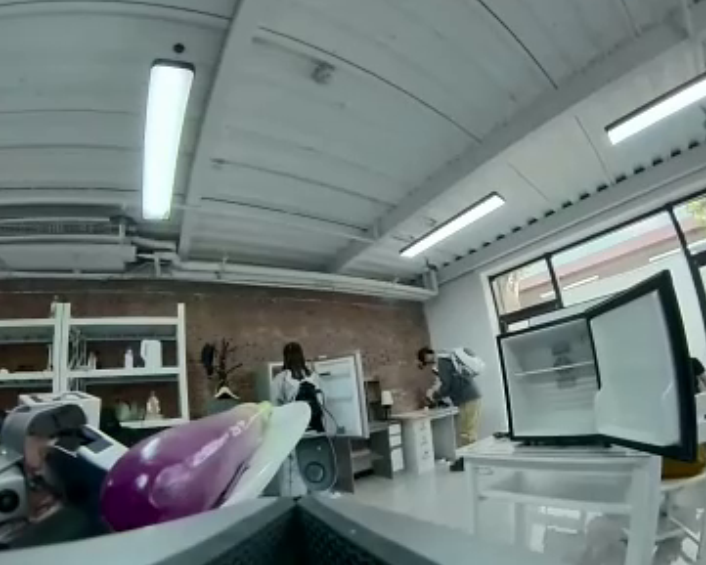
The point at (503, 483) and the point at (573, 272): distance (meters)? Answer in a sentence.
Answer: I'd say 3.44 m.
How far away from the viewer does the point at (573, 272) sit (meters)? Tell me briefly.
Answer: 3.57 m from the camera.
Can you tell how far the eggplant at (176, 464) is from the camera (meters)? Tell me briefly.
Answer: Roughly 0.09 m from the viewpoint.
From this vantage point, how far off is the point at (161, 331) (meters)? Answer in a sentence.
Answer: The depth is 2.30 m.
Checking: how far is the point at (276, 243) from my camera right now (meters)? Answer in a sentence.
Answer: The point at (276, 243) sits about 3.42 m away.
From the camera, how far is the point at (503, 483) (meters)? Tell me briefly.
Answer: Around 1.12 m.
